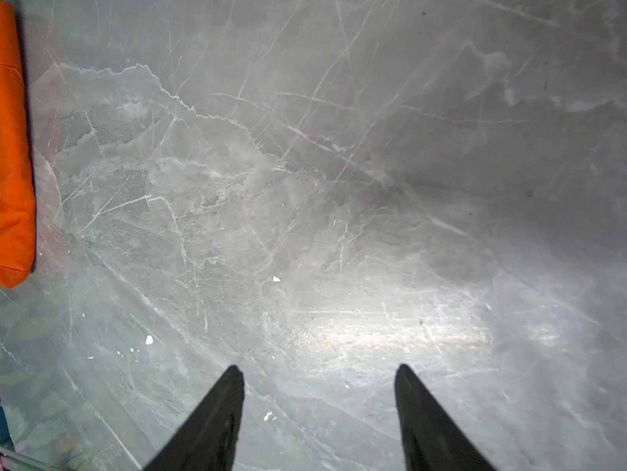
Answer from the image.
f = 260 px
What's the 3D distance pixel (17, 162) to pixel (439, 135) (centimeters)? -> 45.2 cm
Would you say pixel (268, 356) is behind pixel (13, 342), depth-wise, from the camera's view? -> No
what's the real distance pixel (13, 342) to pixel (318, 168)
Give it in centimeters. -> 57.5 cm
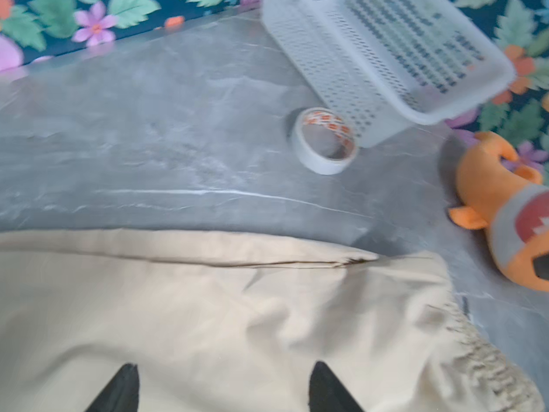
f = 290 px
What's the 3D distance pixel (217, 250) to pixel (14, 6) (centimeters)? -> 34.8 cm
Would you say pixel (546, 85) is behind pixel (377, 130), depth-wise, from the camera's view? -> Yes
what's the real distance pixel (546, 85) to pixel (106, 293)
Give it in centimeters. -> 67.5 cm
